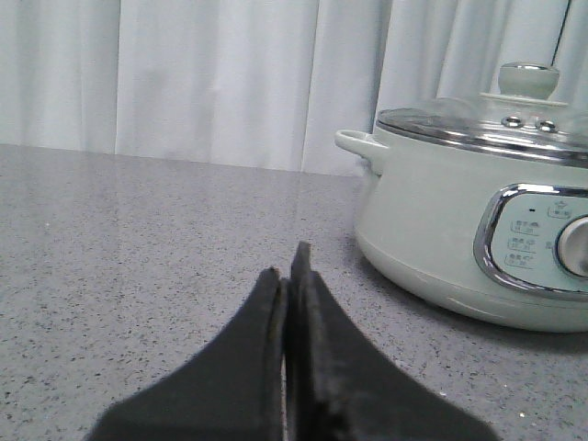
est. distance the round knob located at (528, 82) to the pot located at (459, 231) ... 150 mm
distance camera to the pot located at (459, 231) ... 313 mm
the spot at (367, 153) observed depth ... 365 mm
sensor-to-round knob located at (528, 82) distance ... 369 mm
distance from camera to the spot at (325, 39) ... 719 mm
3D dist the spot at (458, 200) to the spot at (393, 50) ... 482 mm
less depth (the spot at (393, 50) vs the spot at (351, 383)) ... The spot at (351, 383)
